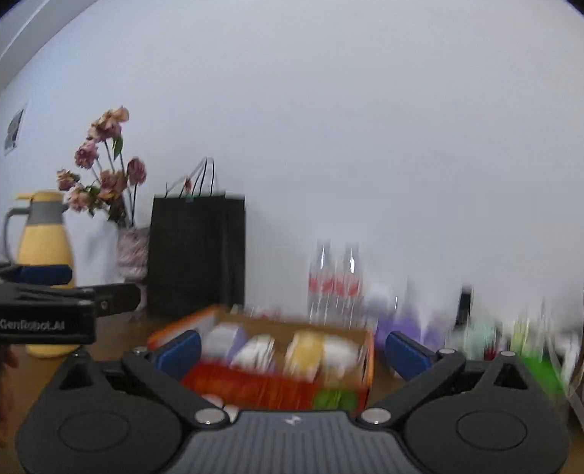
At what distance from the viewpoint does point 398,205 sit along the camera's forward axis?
0.654 meters

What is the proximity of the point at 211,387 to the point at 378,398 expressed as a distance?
255mm

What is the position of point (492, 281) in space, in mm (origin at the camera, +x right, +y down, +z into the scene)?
(515, 101, 590)

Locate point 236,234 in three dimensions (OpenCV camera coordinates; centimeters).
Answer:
(-13.8, -0.7, 70.5)

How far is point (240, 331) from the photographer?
525 mm

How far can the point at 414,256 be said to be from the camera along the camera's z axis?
25.44 inches

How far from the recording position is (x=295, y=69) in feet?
2.338

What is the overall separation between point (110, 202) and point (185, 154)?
274 mm

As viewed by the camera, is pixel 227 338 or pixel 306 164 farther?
pixel 306 164

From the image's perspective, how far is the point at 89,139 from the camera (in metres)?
0.605

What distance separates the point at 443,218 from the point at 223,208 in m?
0.529

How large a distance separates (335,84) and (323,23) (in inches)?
9.79

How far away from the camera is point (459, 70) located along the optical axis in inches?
23.39

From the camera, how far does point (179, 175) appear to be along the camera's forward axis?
80.9 centimetres

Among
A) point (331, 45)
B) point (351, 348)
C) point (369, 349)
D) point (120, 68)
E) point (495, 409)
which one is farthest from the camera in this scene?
point (120, 68)

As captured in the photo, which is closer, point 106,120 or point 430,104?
point 106,120

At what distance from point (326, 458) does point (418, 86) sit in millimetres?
812

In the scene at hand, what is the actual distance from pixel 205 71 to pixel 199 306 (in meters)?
0.728

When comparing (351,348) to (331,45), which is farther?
(331,45)

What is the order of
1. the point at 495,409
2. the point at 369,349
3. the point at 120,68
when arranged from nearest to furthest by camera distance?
the point at 495,409 < the point at 369,349 < the point at 120,68

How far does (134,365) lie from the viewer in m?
0.070

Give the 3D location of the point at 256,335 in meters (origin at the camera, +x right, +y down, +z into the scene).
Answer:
(-0.075, 0.204, 0.564)

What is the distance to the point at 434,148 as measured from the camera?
626mm
